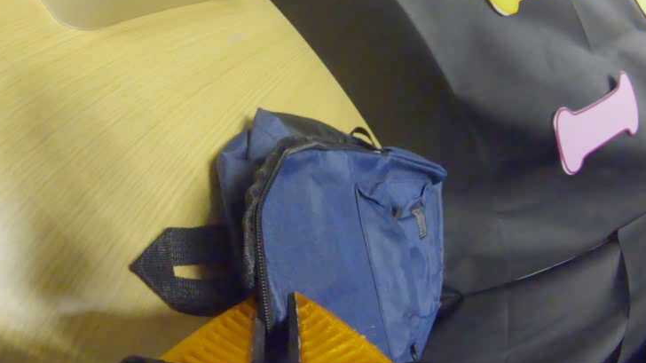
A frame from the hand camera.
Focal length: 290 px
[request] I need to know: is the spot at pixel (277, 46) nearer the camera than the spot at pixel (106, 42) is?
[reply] no
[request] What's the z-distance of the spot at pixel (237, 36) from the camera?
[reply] 0.328 meters
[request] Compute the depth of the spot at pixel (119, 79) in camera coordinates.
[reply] 0.181 meters
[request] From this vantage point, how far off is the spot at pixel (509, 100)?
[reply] 0.453 meters
